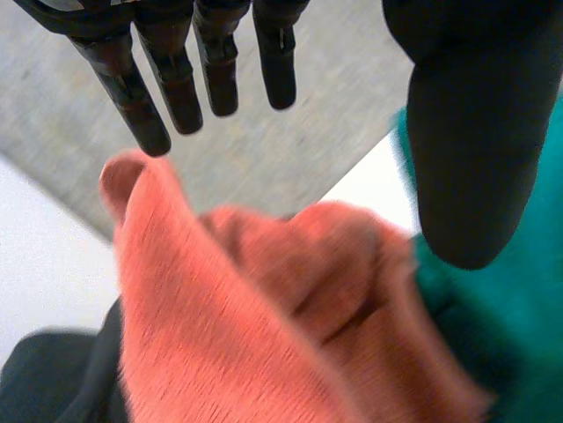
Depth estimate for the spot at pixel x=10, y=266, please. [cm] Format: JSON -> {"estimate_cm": 39.9}
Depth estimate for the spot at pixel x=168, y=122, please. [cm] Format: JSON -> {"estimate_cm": 56.3}
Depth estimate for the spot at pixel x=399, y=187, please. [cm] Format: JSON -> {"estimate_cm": 43.3}
